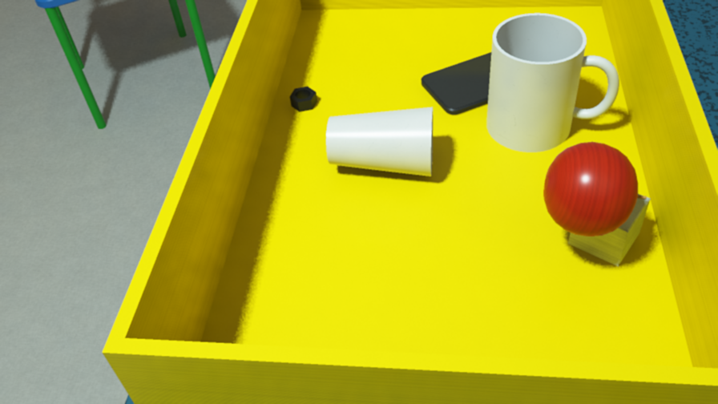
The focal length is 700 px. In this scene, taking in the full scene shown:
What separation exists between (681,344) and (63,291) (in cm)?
160.2

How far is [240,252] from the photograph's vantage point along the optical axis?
0.629 m

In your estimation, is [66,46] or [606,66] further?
[66,46]

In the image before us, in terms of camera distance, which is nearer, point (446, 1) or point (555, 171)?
point (555, 171)

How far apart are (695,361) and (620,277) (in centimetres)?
9.0

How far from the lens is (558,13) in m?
0.861

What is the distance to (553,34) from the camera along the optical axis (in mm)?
680

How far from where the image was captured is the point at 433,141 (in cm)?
71.3

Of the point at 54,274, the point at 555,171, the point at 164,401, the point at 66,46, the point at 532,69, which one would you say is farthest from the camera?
the point at 66,46

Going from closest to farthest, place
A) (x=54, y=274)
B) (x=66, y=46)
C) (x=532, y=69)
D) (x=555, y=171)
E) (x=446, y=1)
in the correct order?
(x=555, y=171), (x=532, y=69), (x=446, y=1), (x=54, y=274), (x=66, y=46)

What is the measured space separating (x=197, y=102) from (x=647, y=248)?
1.902 meters

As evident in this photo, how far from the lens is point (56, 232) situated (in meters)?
1.925

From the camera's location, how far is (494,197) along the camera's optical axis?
0.652 meters

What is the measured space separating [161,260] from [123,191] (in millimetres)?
1634

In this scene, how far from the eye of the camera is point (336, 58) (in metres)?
0.829

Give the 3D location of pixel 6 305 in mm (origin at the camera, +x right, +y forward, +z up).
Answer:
(-890, 1760, -262)

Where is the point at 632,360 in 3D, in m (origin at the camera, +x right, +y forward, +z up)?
(0.206, 0.524, -0.119)

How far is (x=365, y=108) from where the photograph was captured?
2.490 ft

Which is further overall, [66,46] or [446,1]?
[66,46]

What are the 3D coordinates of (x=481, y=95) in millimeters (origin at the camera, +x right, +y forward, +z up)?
(131, 746, 113)

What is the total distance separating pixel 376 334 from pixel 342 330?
1.08 inches

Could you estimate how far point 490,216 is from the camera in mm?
636

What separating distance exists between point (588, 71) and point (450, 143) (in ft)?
0.635
